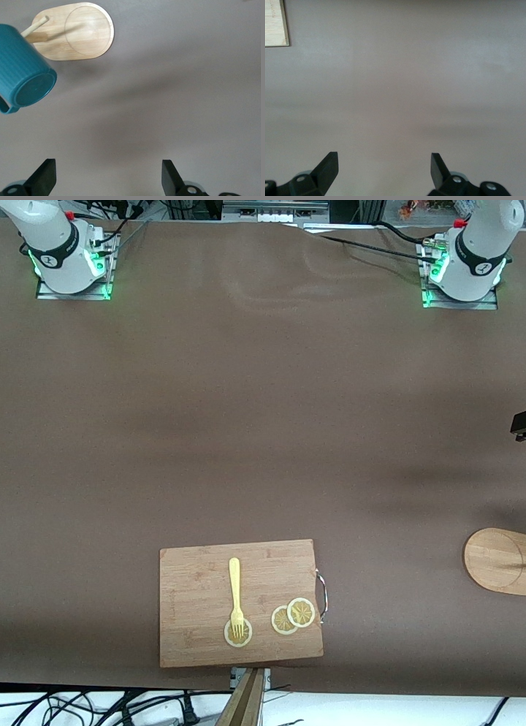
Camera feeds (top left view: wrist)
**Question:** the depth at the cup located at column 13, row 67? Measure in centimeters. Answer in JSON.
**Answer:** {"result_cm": 23.8}

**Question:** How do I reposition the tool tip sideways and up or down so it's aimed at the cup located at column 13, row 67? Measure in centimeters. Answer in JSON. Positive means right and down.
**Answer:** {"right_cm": -13.4, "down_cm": -9.2}

